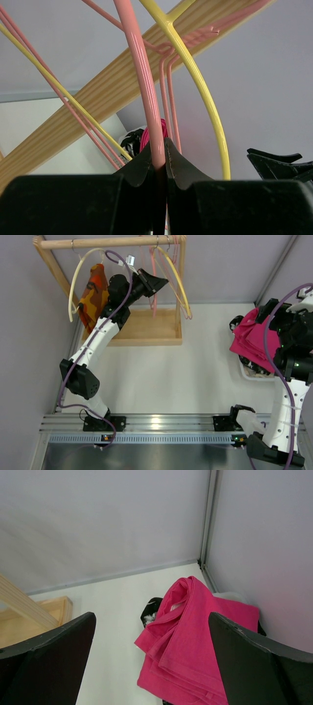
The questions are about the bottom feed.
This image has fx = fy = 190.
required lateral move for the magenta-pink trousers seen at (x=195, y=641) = right
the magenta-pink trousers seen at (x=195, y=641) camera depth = 14.4 inches
